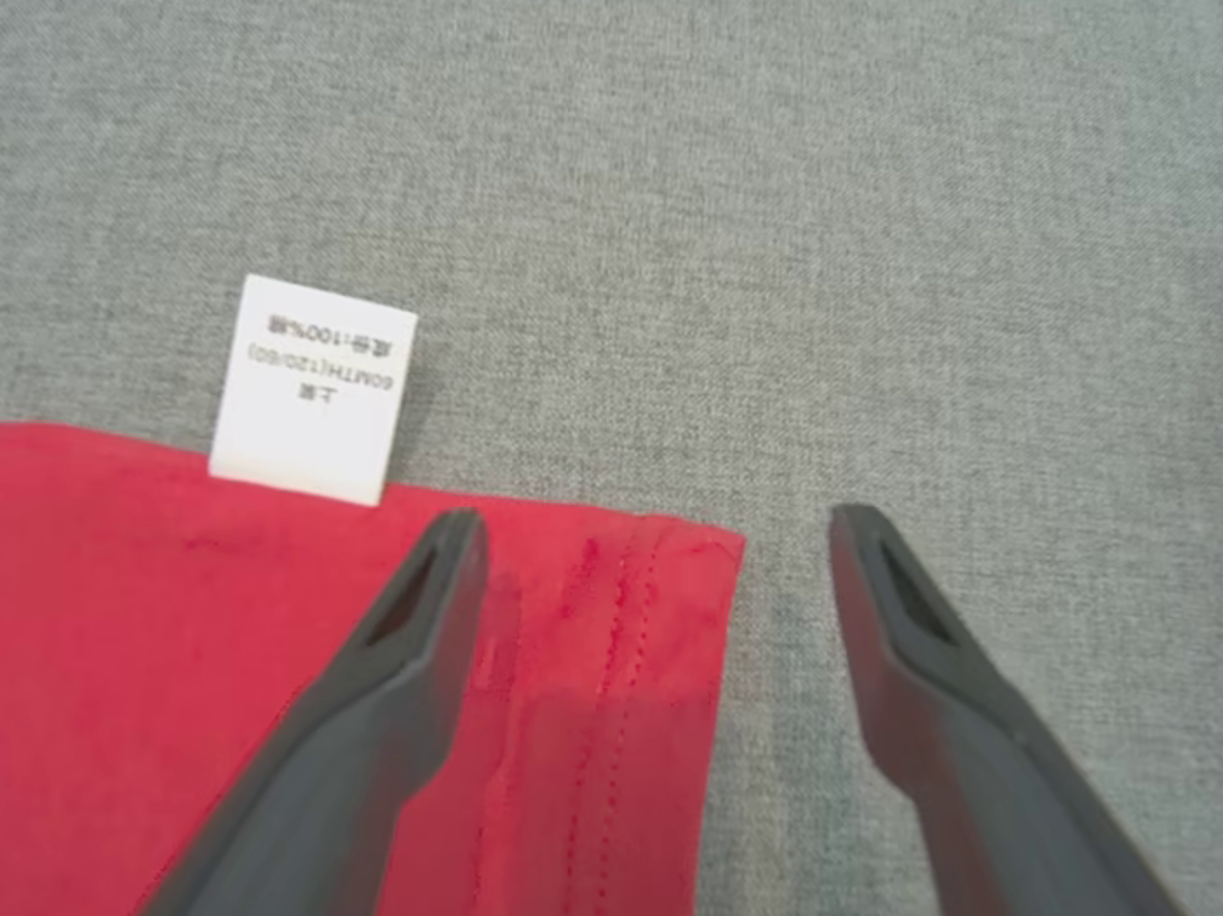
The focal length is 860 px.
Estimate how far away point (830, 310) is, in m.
0.166
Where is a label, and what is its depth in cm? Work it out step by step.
Location: (317, 354)
Edge pixels: (293, 490), (332, 295)
Size in pixels = √((332 - 293)² + (490 - 295)²) = 199 px
Physical size ≈ 3.1 cm
Distance from the camera = focal length · physical size / size in pixels = 860 · 3.1 / 199 = 13.4 cm
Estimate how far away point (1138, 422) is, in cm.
16.8
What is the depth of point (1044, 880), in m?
0.063
